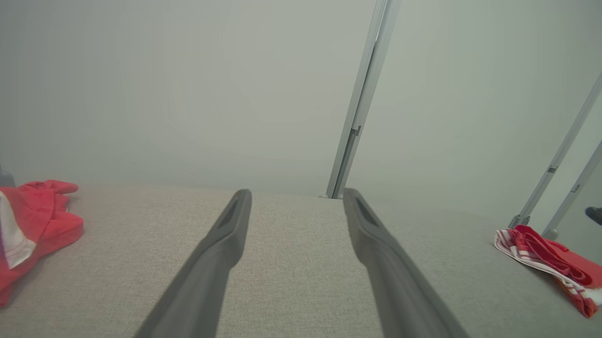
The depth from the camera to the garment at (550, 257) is 14.7in.
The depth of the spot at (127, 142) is 24.1in.
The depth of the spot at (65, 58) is 20.0in.
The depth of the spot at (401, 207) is 21.5in.
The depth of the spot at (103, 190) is 14.9in.
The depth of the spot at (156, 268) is 9.7in.
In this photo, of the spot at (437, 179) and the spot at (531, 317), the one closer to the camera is the spot at (531, 317).
